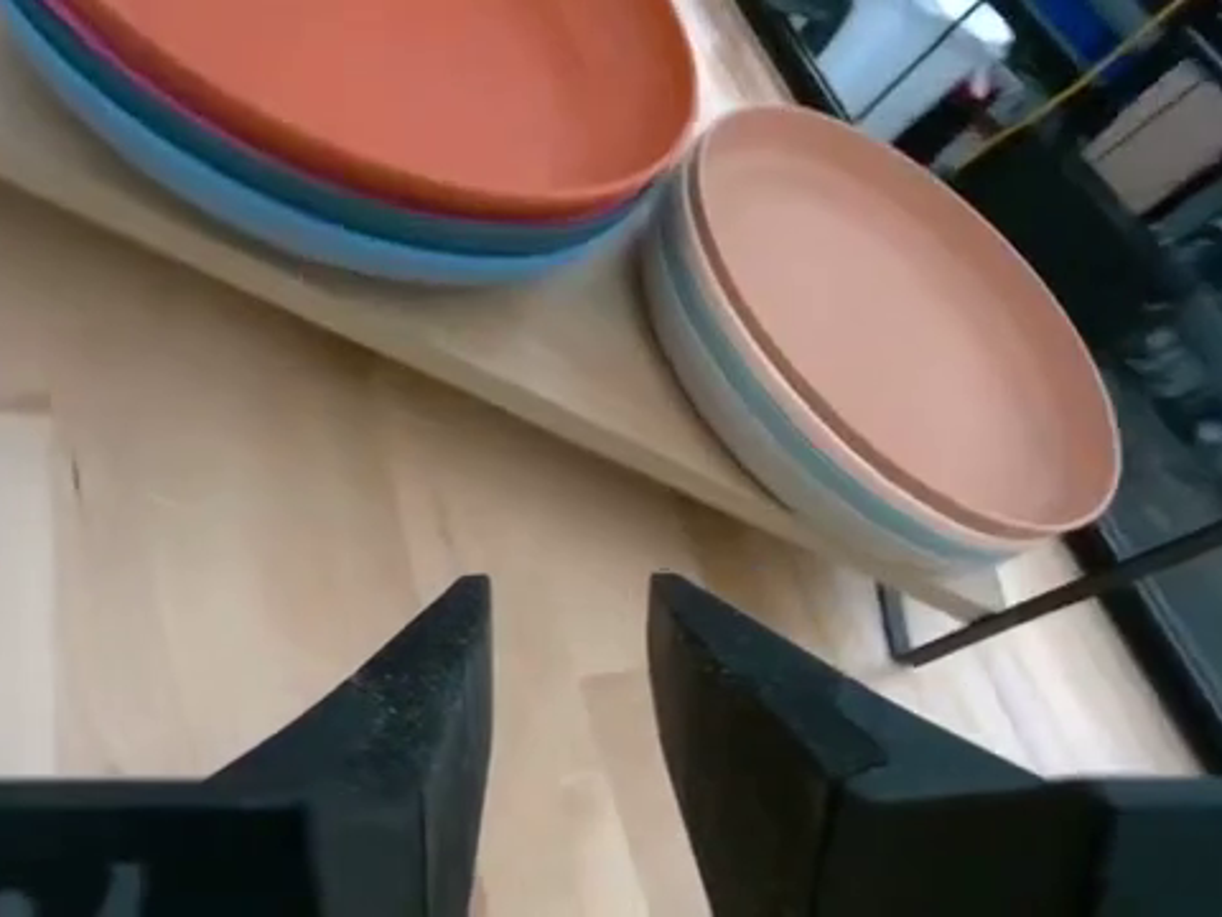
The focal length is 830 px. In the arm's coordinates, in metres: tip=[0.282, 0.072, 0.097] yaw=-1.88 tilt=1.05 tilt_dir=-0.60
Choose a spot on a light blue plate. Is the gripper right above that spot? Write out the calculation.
Light blue plate: at (961, 556)
Going straight down, the gripper lands at: (324, 802)
Offset right in the image: about 0.176 m
Offset up in the image: about 0.078 m
Image right, in the arm's axes = (cos(yaw), sin(yaw)) = (cos(-1.88), sin(-1.88)) = (-0.304, -0.953)
Image up, in the arm's axes = (-sin(yaw), cos(yaw)) = (0.953, -0.304)
Move = offset right * image right + offset up * image up = 0.176 * (-0.304, -0.953) + 0.078 * (0.953, -0.304) = (0.021, -0.191) m
Target = tip + move = (0.282, 0.072) + (0.021, -0.191) = (0.303, -0.119) m
Distance to move = sqrt(0.021^2 + (-0.191)^2) = 0.192 m
Lined up (within 0.02 m)? 0.192 >= 0.02, so no
